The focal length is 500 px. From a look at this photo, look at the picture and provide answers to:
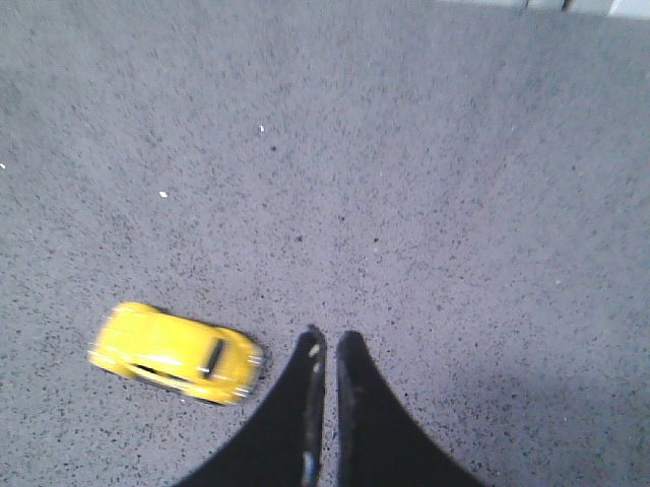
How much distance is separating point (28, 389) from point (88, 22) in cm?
36.2

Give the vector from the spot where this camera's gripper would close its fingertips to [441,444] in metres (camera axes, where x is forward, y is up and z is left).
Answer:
(0.202, -0.104, -0.071)

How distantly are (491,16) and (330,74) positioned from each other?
0.179m

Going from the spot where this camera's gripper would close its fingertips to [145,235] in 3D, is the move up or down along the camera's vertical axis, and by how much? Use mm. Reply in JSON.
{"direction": "up", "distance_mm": 30}

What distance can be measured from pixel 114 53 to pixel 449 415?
0.441 m

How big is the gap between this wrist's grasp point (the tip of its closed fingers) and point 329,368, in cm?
2.4

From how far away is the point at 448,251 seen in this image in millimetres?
385

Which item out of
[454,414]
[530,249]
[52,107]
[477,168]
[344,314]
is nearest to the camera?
[454,414]

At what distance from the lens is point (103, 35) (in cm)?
49.8

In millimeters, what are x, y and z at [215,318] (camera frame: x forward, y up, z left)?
(361, -62, 82)

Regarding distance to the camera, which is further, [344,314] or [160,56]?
[160,56]

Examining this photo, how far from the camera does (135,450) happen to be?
0.320 metres

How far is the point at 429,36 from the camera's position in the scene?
49.5 centimetres

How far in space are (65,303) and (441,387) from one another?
10.84 inches

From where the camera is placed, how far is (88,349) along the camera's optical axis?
351mm

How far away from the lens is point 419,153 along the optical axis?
1.406 ft

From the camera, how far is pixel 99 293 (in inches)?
14.61

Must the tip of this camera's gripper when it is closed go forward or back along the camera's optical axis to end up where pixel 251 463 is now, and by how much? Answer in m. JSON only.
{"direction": "back", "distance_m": 0.051}

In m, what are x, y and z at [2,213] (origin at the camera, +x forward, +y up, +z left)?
(0.403, 0.016, 0.262)

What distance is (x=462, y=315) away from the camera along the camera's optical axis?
360 mm

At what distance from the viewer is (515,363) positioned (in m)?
0.344

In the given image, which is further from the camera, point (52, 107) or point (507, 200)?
point (52, 107)

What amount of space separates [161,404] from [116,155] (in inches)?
8.54

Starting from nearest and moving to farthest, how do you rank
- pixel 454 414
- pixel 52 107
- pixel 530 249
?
pixel 454 414 < pixel 530 249 < pixel 52 107

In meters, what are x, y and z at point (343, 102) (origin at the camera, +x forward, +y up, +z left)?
(0.456, 0.119, -0.014)

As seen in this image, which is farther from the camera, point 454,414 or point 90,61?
point 90,61

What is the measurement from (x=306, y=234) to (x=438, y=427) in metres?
0.168
